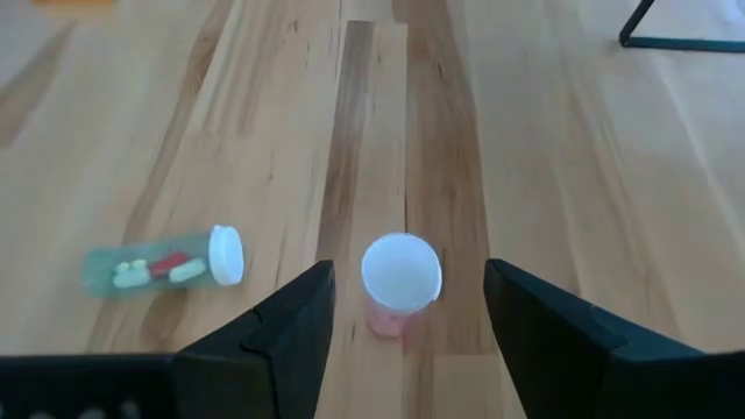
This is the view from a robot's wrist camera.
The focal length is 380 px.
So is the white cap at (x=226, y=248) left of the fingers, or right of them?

Left

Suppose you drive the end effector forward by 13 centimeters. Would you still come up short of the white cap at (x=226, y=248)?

Nope

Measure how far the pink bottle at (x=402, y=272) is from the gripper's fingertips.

About 1.4 centimeters

